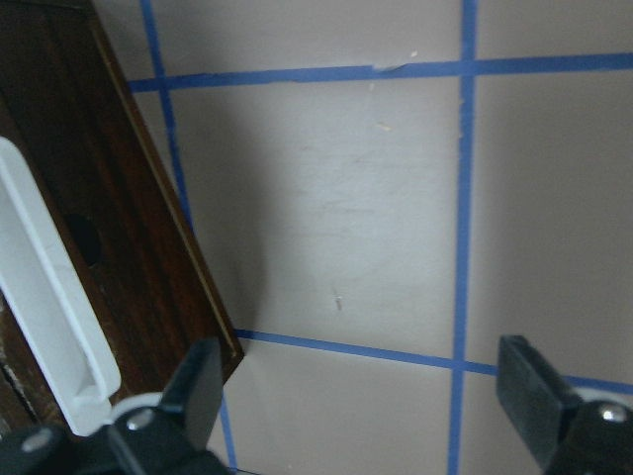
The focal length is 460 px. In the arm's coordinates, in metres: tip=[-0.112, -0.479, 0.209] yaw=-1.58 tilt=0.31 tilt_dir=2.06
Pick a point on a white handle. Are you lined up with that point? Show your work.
White handle: at (41, 284)
Where the gripper would land: (419, 195)
Offset right in the picture ≈ -0.187 m
Offset up in the picture ≈ -0.018 m
Picture right, in the arm's axes = (cos(yaw), sin(yaw)) = (cos(-1.58), sin(-1.58)) = (-0.009, -1.000)
Picture up, in the arm's axes = (-sin(yaw), cos(yaw)) = (1.000, -0.009)
Move = offset right × picture right + offset up × picture up = -0.187 × (-0.009, -1.000) + (-0.018) × (1.000, -0.009) = (-0.016, 0.187) m
New position = tip + move = (-0.112, -0.479) + (-0.016, 0.187) = (-0.128, -0.292) m
Distance to move = √((-0.016)² + 0.187²) = 0.188 m
Lined up (within 0.02 m)? 0.188 ≥ 0.02, so no
